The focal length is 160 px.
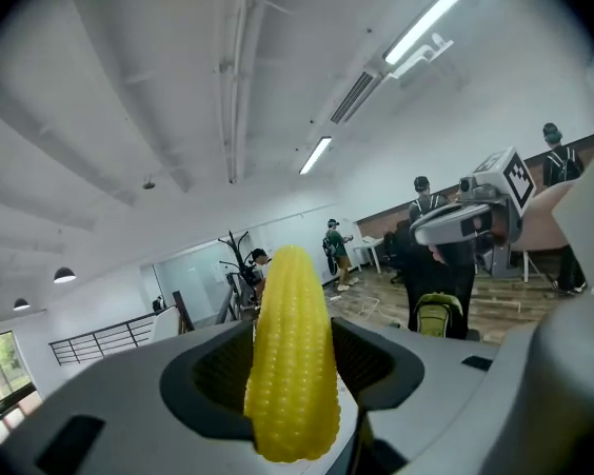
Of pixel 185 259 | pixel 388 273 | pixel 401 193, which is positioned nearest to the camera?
pixel 401 193

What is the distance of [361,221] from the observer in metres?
4.474

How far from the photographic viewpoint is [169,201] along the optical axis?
319.8cm

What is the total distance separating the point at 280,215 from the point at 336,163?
2.228 m

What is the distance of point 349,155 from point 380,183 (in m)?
1.173

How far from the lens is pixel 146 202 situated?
9.790 ft

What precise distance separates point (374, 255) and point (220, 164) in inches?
163.85

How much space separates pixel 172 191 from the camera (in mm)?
3158

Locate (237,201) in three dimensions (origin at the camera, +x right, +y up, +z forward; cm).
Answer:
(-147.0, 90.1, 376.3)

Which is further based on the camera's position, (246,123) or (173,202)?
(173,202)

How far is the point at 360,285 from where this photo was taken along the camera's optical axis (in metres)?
3.467

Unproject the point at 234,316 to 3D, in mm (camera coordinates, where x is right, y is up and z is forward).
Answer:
(-853, -1081, 1938)

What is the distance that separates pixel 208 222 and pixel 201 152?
1647mm

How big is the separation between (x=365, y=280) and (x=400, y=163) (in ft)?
8.921

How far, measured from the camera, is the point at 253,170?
370.6 centimetres

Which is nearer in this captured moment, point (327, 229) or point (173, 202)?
point (173, 202)

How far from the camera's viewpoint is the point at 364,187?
3.836 metres

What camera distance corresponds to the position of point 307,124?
263.6 cm

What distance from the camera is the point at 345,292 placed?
135.19 inches

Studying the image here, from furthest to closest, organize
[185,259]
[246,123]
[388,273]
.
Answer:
[185,259] > [388,273] > [246,123]

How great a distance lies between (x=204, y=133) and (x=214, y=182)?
1616 millimetres

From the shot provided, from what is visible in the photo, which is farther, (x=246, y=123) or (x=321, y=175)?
(x=321, y=175)

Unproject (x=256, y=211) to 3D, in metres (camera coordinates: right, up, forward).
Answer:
(-1.016, 0.670, 3.909)
